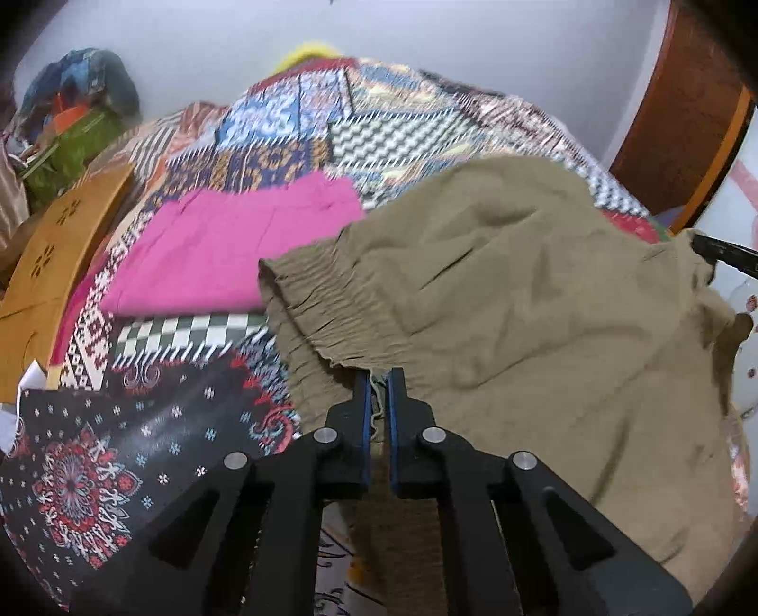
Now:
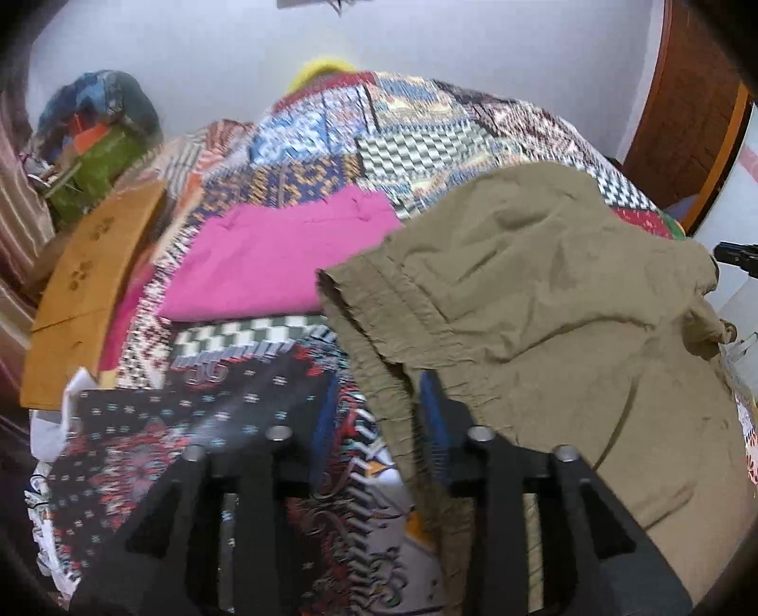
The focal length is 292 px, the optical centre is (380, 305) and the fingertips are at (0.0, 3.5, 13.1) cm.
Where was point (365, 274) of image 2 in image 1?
[312, 268]
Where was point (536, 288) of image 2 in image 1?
[515, 296]
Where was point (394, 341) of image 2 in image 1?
[339, 350]
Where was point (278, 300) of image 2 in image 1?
[224, 296]
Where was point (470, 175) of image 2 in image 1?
[447, 165]
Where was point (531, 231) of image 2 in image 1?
[514, 229]
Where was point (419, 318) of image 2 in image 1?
[372, 325]
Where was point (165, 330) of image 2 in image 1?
[108, 325]
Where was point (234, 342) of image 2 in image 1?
[172, 342]
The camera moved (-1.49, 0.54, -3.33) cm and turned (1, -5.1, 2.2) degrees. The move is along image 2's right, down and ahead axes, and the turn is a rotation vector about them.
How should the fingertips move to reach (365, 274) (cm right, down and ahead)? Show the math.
In image 1: (312, 268)
Lens distortion: small
Corrected for the turn = (312, 268) rotated by (-1, 5.1, -2.2) degrees = (338, 276)
Parallax in x = 338 - 365 = -27 px
Pixels from centre = 338 - 380 = -42 px
Depth = (focal length × move right - pixels from centre × move ahead) / parallax = (292 × (-1.49) - (-42) × (-3.33)) / (-27) = (-435.08 - 139.86) / (-27) = -574.94 / (-27) = 21.3 cm
Right of the camera = (x - centre x) × depth / focal length = (365 - 380) × 21.3 / 292 = -1.1 cm
Down from the camera = (y - centre y) × depth / focal length = (274 - 305) × 21.3 / 292 = -2.3 cm
From the fingertips = (right, down, depth) - fingertips = (-1.1, -2.3, 21.3) - (0.0, 3.5, 13.1) = (-1.1, -5.8, 8.2) cm
Between the fingers? no
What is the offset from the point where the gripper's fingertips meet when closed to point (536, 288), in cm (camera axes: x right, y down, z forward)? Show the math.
In image 1: (515, 296)
Lens distortion: too large to triangulate
Estimated depth ≈ 18.3 cm
Right of the camera ≈ 10.9 cm
Down from the camera ≈ -1.2 cm
From the fingertips = (right, down, depth) - fingertips = (10.9, -1.2, 18.3) - (0.0, 3.5, 13.1) = (10.9, -4.7, 5.2) cm
Between the fingers? no
